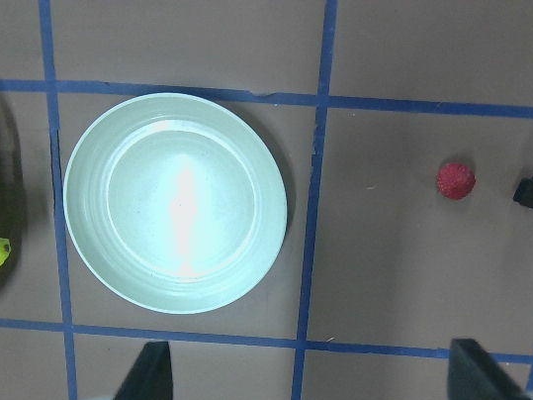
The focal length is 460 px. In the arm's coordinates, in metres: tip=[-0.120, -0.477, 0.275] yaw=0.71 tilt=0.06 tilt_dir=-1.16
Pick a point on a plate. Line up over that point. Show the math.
Plate: pixel (174, 193)
Going straight down, the gripper lands at: (300, 199)
Error right in the picture ≈ -0.113 m
Error up in the picture ≈ 0.009 m
Picture right, in the arm's axes = (cos(yaw), sin(yaw)) = (cos(0.71), sin(0.71)) = (0.758, 0.652)
Picture up, in the arm's axes = (-sin(yaw), cos(yaw)) = (-0.652, 0.758)
Move = error right * picture right + error up * picture up = -0.113 * (0.758, 0.652) + 0.009 * (-0.652, 0.758) = (-0.092, -0.067) m
Goal = tip + move = (-0.120, -0.477) + (-0.092, -0.067) = (-0.212, -0.544) m
Length of the move = sqrt((-0.092)^2 + (-0.067)^2) = 0.114 m
Lined up already (within 0.02 m)? 0.114 >= 0.02, so no
